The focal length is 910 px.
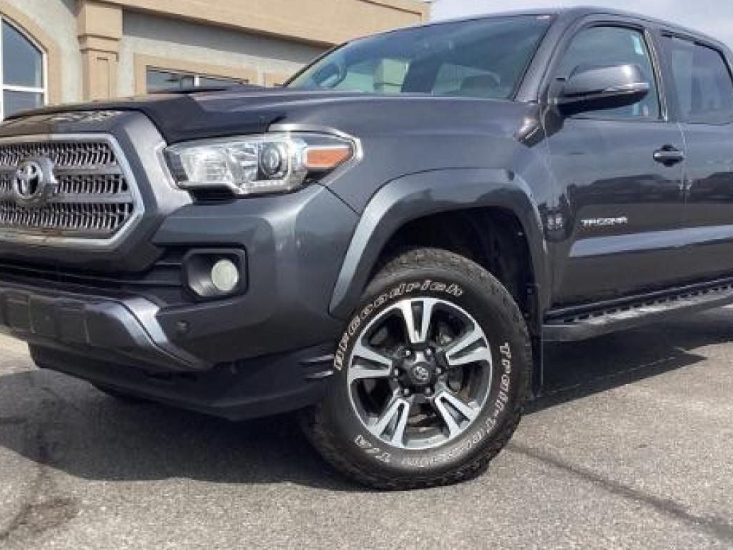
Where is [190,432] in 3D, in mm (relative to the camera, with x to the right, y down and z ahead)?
(-758, 679, 3987)

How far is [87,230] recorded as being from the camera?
3.10 metres

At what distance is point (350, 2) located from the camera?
1487cm

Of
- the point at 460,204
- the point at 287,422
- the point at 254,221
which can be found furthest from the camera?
the point at 287,422

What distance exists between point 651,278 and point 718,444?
0.97 metres

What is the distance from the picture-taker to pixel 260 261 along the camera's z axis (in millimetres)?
2820

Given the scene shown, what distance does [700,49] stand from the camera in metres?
5.44

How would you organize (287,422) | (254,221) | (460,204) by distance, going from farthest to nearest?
(287,422), (460,204), (254,221)

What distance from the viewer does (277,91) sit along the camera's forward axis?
3.48 m

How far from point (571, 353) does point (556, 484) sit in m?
2.68

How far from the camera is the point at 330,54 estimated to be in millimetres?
5161

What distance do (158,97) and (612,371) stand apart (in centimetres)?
321

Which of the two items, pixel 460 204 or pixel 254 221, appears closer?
pixel 254 221

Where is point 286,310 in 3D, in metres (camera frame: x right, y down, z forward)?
(-0.25, 0.11, 2.86)

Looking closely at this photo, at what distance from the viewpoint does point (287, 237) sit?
284 cm

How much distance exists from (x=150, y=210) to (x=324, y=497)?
115 cm

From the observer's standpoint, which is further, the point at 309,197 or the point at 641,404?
the point at 641,404

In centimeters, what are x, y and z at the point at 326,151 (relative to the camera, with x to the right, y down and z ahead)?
(-13, -40, 297)

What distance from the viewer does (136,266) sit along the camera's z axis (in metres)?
2.96

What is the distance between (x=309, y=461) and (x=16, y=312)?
1.21 metres

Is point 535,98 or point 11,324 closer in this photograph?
point 11,324

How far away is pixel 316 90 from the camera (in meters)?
3.84

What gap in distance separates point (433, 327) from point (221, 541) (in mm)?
1077
